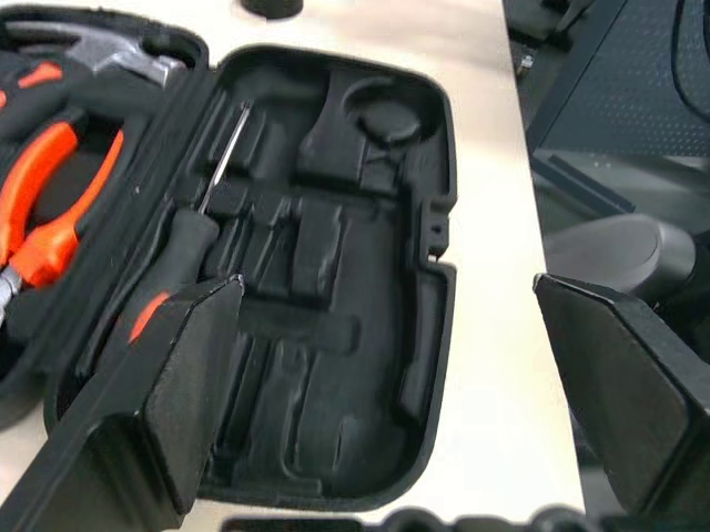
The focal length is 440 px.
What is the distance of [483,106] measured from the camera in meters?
0.301

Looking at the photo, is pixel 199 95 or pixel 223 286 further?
pixel 199 95

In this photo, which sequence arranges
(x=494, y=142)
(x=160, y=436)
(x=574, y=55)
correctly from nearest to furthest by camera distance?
(x=160, y=436) → (x=494, y=142) → (x=574, y=55)

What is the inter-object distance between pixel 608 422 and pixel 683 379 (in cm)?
1.8

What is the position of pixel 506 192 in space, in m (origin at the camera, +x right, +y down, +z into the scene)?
(0.090, -0.045, 0.259)

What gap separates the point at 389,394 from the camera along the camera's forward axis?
0.178 metres

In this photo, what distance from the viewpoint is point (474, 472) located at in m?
0.174

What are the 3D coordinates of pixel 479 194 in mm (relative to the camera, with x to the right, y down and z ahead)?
(73, -43, 255)

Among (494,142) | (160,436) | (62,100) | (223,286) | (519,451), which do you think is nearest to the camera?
(160,436)

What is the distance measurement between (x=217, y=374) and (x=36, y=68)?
24.6 centimetres

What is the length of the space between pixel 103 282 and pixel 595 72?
111.3 cm

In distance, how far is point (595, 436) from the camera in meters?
0.078

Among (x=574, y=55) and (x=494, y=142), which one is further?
(x=574, y=55)

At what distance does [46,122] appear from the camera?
218mm

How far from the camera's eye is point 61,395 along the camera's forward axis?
0.149 metres

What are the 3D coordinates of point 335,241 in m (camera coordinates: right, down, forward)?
(-0.009, -0.012, 0.199)

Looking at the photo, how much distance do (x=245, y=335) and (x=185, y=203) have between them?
0.070 meters

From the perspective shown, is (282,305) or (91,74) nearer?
(282,305)

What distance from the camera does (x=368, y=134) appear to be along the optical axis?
0.246 metres

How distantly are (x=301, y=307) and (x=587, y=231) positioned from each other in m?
0.325

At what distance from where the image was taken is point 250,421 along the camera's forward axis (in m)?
0.158

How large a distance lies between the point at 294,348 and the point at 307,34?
254 millimetres

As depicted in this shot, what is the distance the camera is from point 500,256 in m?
0.232
